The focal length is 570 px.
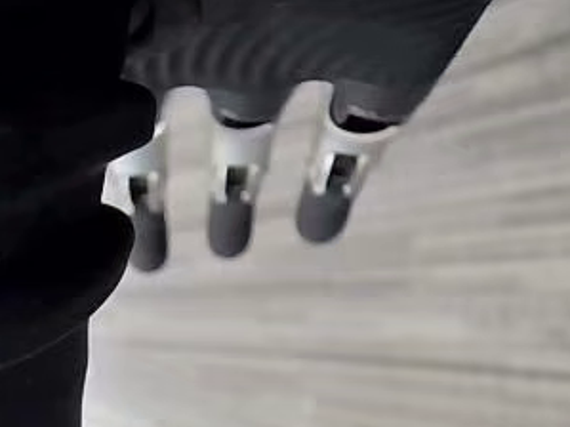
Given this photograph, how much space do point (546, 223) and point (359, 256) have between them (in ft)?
0.611

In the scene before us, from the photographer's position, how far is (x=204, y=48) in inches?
3.80

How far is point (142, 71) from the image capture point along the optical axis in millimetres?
96

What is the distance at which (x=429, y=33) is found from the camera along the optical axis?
10.3 cm

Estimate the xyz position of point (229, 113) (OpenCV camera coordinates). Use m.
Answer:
(-0.013, -0.023, 0.135)

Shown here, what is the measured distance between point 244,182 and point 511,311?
1.438 ft

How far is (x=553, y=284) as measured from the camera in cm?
51.8

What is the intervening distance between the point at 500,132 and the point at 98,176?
1.610 ft

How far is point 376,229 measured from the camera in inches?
24.33

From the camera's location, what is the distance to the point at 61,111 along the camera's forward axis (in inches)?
2.44

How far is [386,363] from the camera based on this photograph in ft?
2.148

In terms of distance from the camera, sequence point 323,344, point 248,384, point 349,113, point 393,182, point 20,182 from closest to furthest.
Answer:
point 20,182 → point 349,113 → point 393,182 → point 323,344 → point 248,384

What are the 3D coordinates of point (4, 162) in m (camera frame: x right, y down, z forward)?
(-0.029, -0.005, 0.057)

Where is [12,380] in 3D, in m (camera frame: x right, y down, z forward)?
(-0.035, 0.021, 0.068)

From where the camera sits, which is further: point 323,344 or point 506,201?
point 323,344

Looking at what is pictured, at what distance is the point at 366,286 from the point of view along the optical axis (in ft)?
2.117

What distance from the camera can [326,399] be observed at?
73.3cm

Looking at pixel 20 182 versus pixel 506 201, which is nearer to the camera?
pixel 20 182

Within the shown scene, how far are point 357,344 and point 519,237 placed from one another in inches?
8.79

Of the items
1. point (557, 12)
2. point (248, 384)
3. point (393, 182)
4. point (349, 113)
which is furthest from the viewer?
point (248, 384)

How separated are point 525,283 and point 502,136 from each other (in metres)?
0.125

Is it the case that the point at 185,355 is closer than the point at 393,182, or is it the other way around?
the point at 393,182

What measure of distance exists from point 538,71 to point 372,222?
0.645 feet
